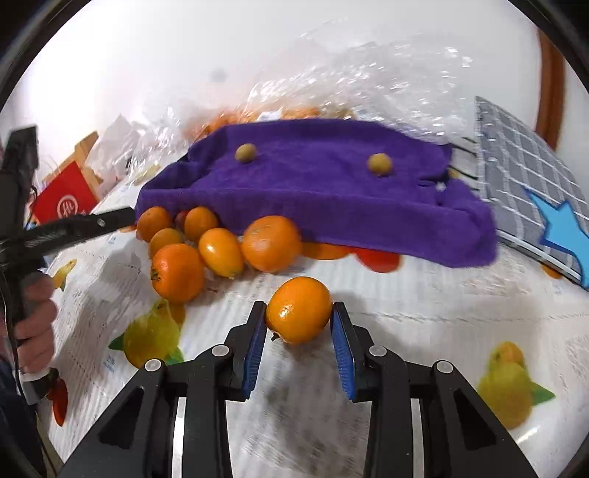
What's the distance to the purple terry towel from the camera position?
22.2 cm.
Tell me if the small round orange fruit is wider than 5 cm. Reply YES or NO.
NO.
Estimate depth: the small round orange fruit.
10.3 cm.
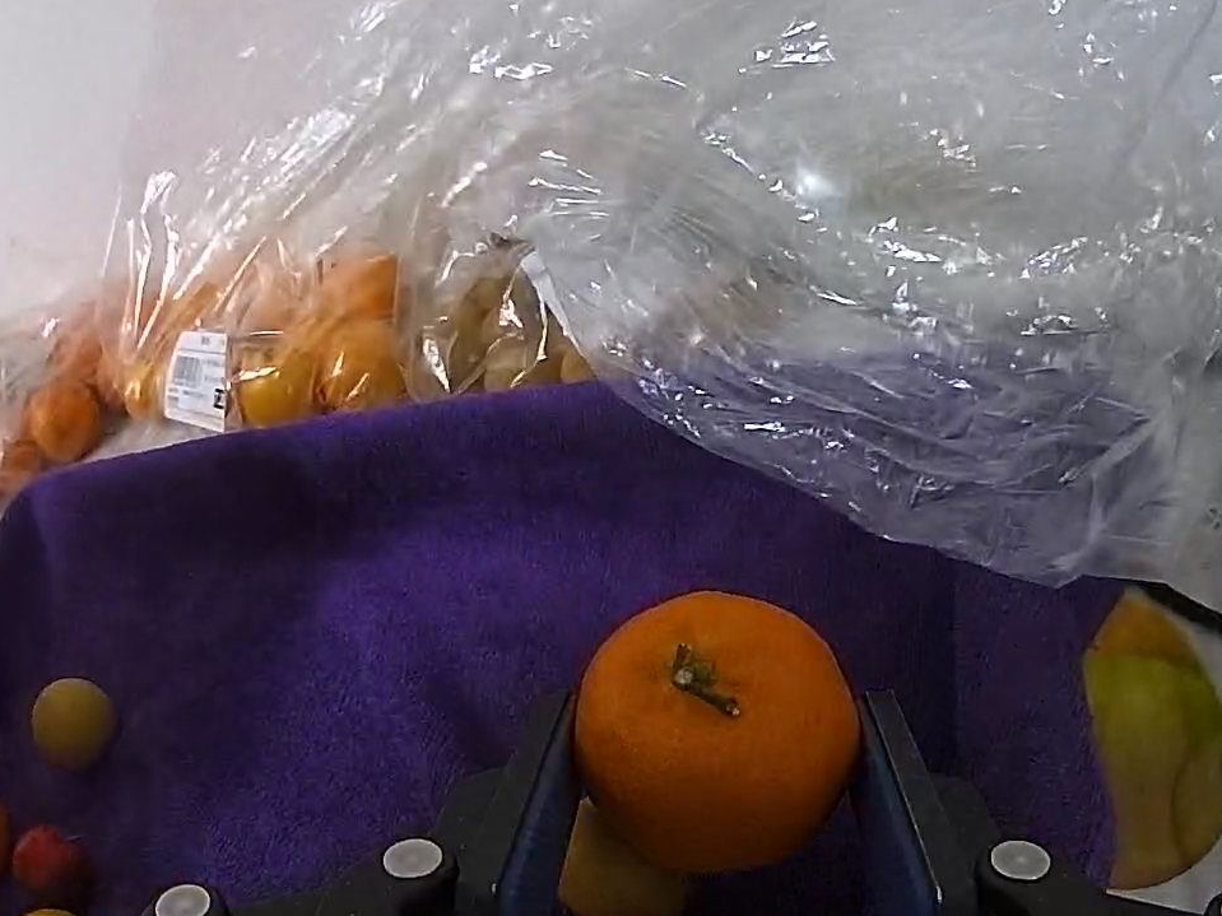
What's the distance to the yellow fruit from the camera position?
11.2 cm.
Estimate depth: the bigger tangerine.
9.8 cm.
